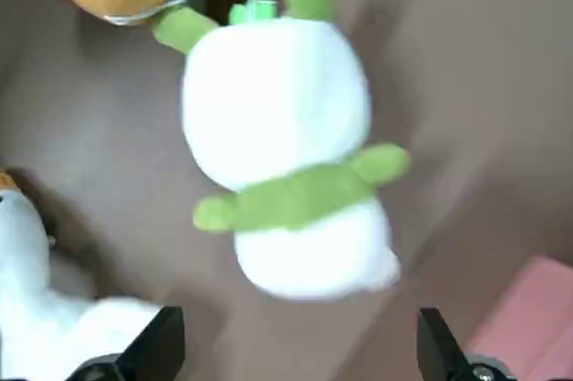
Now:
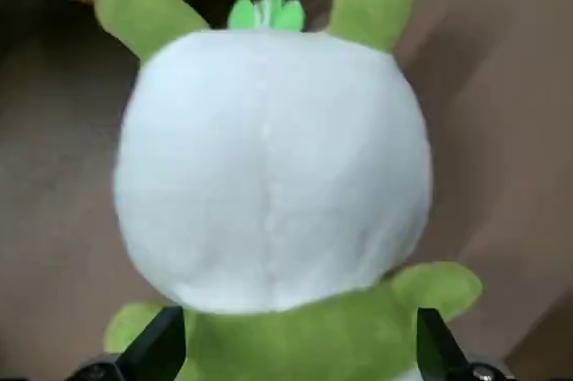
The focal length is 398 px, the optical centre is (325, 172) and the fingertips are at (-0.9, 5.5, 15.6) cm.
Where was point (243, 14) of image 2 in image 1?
[238, 15]
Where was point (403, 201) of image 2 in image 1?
[349, 110]
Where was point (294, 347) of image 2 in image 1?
[295, 192]
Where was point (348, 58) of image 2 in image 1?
[301, 32]
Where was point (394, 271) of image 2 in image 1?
[353, 156]
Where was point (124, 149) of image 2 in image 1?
[185, 104]
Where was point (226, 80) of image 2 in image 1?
[237, 53]
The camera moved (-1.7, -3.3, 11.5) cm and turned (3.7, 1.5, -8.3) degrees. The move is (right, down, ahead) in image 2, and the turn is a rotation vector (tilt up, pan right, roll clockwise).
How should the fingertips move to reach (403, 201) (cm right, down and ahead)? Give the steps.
Same point in image 1: (349, 110)
Lens distortion: small
Corrected for the turn = (349, 110) rotated by (-3.7, -1.5, 8.3) degrees = (345, 139)
Shift in y = 139 - 201 = -62 px
Pixels from centre = 139 - 172 = -33 px
Depth = (focal length * move down - pixels from centre * move ahead) / shift = (398 * (-3.3) - (-33) * 11.5) / (-62) = (-1313.4 - (-379.5)) / (-62) = -933.9 / (-62) = 15.1 cm
Right of the camera = (x - centre x) * depth / focal length = (403 - 325) * 15.1 / 398 = 3.0 cm
Down from the camera = (y - centre y) * depth / focal length = (201 - 172) * 15.1 / 398 = 1.1 cm
From the fingertips = (right, down, depth) - fingertips = (3.0, 1.1, 15.1) - (-0.9, 5.5, 15.6) = (3.9, -4.4, -0.5) cm
Between the fingers? no
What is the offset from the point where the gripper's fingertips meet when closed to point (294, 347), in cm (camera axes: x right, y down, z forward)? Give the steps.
Same point in image 1: (295, 192)
Lens distortion: small
Corrected for the turn = (295, 192) rotated by (-3.7, -1.5, 8.3) degrees = (280, 213)
Shift in y = 213 - 347 = -134 px
Pixels from centre = 213 - 172 = 41 px
Depth = (focal length * move down - pixels from centre * move ahead) / shift = (398 * (-3.3) - 41 * 11.5) / (-134) = (-1313.4 - 471.5) / (-134) = -1784.9 / (-134) = 13.3 cm
Right of the camera = (x - centre x) * depth / focal length = (294 - 325) * 13.3 / 398 = -1.0 cm
Down from the camera = (y - centre y) * depth / focal length = (347 - 172) * 13.3 / 398 = 5.8 cm
From the fingertips = (right, down, depth) - fingertips = (-1.0, 5.8, 13.3) - (-0.9, 5.5, 15.6) = (-0.1, 0.3, -2.3) cm
Between the fingers? yes
